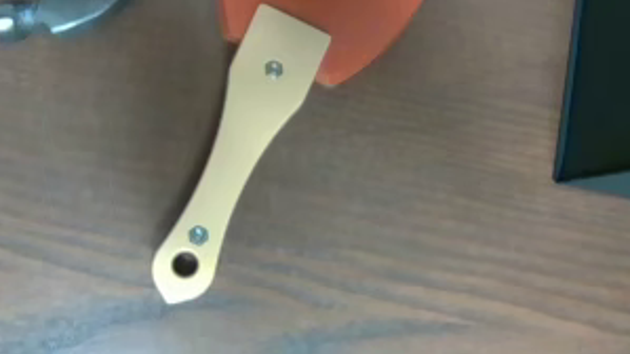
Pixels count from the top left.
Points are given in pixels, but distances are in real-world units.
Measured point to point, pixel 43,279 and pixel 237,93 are 4 inches apart.
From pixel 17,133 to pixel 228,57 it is 4 inches.
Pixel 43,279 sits 11 inches from the camera.
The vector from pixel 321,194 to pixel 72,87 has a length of 4 inches.
